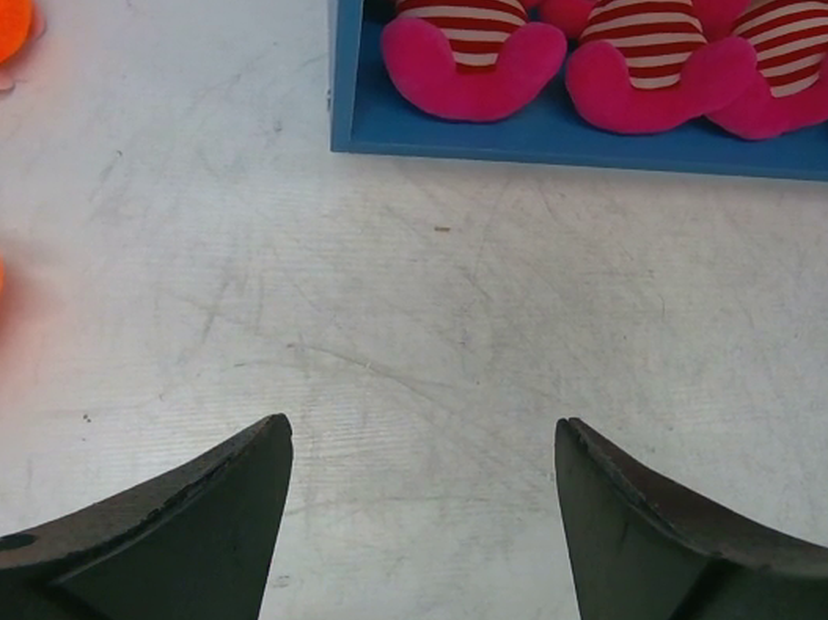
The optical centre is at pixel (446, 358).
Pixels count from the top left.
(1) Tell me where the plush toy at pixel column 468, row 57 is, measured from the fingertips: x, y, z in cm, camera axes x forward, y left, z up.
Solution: 21.0, -1.8, 19.3
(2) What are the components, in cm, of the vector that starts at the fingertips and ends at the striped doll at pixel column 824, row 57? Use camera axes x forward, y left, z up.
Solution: 24.4, -24.9, 21.2
